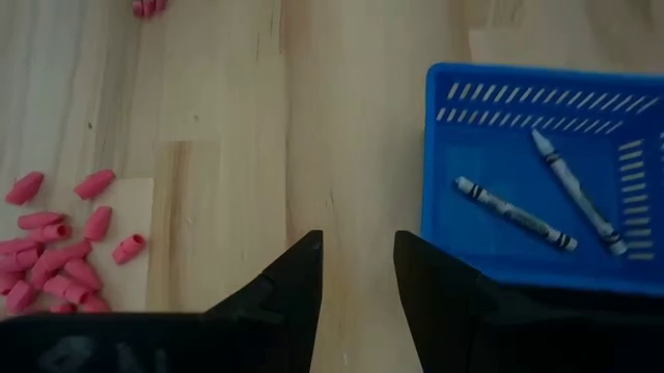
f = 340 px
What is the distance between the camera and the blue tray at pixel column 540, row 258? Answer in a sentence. Its depth is about 8.3 inches.
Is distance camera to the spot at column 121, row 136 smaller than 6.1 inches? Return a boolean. False
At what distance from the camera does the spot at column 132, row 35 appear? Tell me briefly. Depth: 10.2 inches.
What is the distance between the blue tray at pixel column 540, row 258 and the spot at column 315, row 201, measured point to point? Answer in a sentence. It comes to 5.8 inches.
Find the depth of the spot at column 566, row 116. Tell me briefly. 8.2 inches from the camera.
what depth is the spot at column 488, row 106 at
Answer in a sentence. It's 8.2 inches away.
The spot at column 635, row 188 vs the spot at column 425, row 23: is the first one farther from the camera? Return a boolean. False
